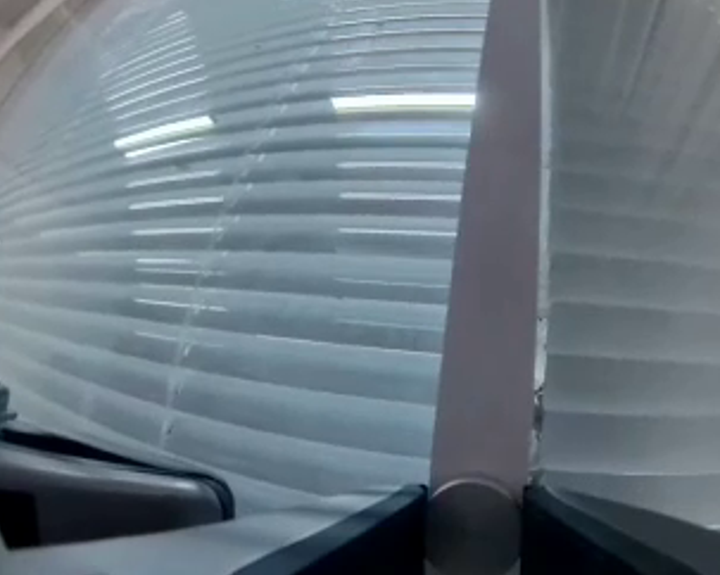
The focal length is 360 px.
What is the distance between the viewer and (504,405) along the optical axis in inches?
3.98

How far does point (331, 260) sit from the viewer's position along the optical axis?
7.80 inches

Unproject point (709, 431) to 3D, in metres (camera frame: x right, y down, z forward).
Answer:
(0.141, 0.061, 0.095)

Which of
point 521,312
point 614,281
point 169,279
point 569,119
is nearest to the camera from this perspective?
point 521,312

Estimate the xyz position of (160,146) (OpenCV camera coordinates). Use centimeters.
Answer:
(-18.0, -12.2, 30.9)

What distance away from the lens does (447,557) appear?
0.090m

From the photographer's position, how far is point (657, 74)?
0.166m

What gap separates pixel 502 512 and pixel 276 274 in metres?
0.165

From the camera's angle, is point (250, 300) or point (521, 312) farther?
point (250, 300)

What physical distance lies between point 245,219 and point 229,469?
144mm

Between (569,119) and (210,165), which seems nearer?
(569,119)

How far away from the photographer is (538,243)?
0.111m

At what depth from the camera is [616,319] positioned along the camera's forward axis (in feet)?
0.420

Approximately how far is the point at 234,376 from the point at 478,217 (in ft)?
0.494

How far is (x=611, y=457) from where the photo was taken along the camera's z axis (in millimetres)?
109

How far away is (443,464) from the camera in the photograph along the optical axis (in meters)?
0.103

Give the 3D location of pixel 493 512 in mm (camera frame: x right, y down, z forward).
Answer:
(36, 67, 89)

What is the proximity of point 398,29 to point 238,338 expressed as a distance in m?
0.260

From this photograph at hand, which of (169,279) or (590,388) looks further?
(169,279)

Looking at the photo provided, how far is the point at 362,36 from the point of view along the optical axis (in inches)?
10.76

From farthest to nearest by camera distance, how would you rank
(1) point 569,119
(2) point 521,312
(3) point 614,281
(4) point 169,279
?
(4) point 169,279 > (1) point 569,119 > (3) point 614,281 > (2) point 521,312

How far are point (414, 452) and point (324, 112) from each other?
0.734ft

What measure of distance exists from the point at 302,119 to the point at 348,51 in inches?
3.11
